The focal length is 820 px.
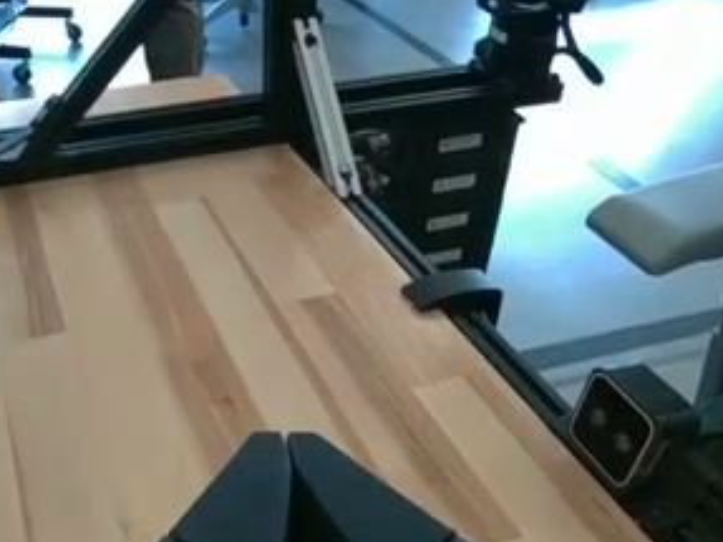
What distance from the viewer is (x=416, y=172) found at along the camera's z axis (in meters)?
0.845

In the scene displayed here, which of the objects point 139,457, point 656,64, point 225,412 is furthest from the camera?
point 656,64

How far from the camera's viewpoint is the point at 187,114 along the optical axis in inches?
30.23

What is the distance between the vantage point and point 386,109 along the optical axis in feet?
2.631

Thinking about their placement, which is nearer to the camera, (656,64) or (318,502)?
(318,502)

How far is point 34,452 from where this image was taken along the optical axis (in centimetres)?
41.3

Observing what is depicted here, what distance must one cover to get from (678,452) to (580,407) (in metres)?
0.052

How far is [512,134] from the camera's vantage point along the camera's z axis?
34.14 inches

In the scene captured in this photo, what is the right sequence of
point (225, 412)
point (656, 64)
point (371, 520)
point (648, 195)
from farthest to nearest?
point (656, 64), point (648, 195), point (225, 412), point (371, 520)

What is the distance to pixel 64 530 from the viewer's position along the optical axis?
1.216 feet

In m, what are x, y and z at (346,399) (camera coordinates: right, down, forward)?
(-0.010, 0.074, 0.472)

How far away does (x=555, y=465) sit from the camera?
1.447ft

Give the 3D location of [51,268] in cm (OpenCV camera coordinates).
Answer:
(-22.4, -0.3, 56.4)

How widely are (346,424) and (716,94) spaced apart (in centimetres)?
320.6

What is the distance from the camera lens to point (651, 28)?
3944 mm

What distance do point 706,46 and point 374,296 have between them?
3607mm

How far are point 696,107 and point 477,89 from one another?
2586mm

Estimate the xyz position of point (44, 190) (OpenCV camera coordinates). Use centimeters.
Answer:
(-26.9, -6.9, 66.6)

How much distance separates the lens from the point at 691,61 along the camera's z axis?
3.597 metres

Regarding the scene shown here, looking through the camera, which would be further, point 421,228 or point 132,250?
point 421,228

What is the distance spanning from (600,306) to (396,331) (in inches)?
64.09

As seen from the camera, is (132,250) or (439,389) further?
(132,250)

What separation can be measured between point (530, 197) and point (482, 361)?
6.781 feet
